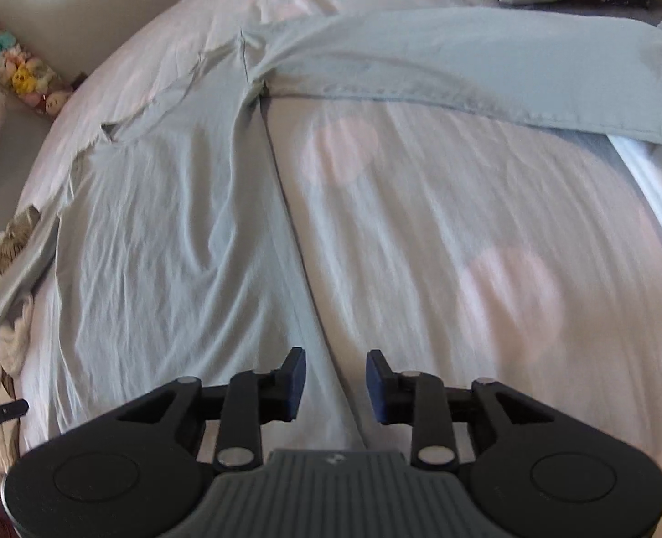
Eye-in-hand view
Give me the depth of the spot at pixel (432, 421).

Approx. 7.0 centimetres

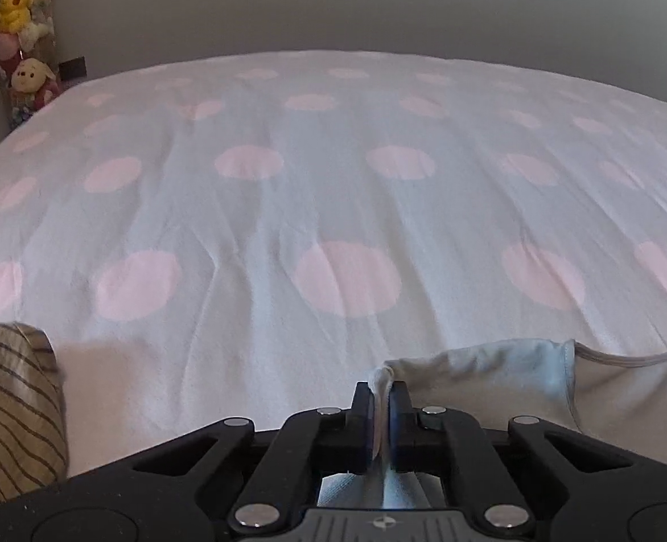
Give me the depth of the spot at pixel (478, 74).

Approx. 72.2 centimetres

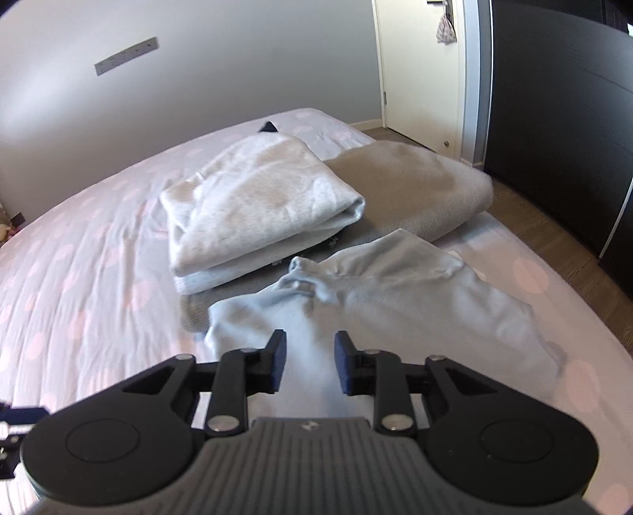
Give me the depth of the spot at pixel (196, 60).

Approx. 139.2 centimetres

